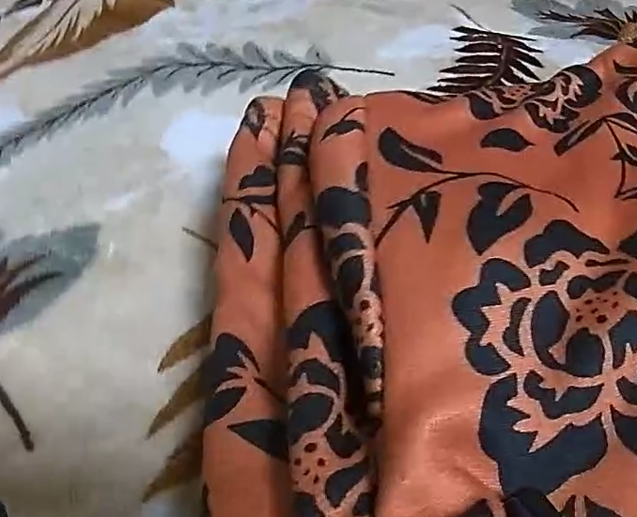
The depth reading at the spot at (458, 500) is 3.8 inches.
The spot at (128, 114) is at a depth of 11.0 inches.
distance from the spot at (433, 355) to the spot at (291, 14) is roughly 12.9 inches
